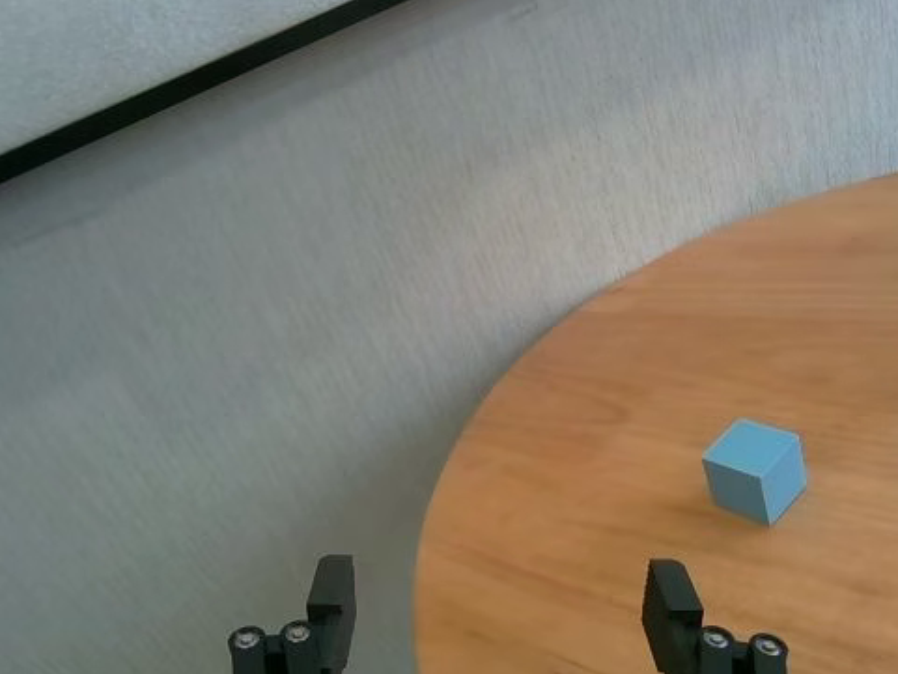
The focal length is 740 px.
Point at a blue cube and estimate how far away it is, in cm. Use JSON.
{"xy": [755, 471], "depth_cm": 31.0}
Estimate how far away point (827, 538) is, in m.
0.305
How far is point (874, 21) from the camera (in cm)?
56.1
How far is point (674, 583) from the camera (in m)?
0.165
